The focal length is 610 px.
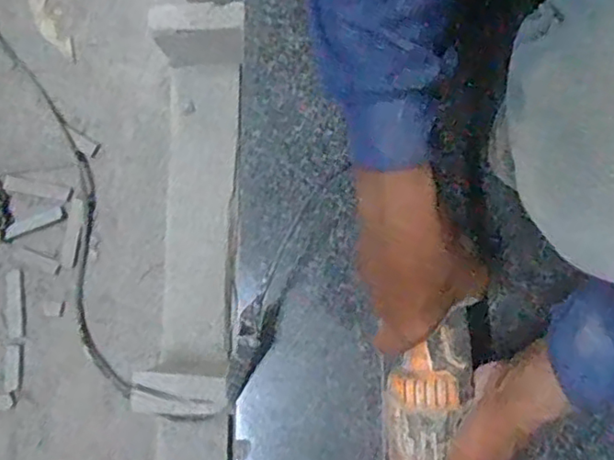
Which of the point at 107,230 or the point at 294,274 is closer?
the point at 294,274

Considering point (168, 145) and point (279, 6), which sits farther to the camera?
point (168, 145)

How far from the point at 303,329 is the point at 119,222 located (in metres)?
0.31

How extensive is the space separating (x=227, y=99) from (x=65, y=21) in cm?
26.4

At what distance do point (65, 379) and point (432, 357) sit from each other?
496 mm

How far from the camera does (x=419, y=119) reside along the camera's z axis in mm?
349

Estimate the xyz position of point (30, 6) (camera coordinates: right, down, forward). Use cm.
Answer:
(-37.4, -30.3, 82.3)

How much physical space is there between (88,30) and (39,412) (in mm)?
492

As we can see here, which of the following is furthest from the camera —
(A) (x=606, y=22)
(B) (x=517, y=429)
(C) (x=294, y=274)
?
(C) (x=294, y=274)

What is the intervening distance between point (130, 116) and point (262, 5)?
0.26 metres

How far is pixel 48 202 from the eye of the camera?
0.78 metres

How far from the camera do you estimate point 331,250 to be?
0.60 metres

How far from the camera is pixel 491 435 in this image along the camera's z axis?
410 mm

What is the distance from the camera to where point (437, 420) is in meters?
0.43

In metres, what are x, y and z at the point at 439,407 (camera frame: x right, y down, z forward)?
(0.094, 0.125, 0.437)

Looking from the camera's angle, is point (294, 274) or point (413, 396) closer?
point (413, 396)

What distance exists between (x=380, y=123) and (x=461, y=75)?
5.3 cm

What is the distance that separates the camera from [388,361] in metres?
0.58

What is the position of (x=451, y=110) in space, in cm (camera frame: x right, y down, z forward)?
(8.2, -6.8, 34.3)

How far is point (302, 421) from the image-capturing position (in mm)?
585

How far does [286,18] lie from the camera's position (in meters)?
0.63

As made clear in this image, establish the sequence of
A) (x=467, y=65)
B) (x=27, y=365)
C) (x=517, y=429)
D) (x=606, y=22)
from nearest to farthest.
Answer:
(x=606, y=22) → (x=467, y=65) → (x=517, y=429) → (x=27, y=365)

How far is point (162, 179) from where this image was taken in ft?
2.53
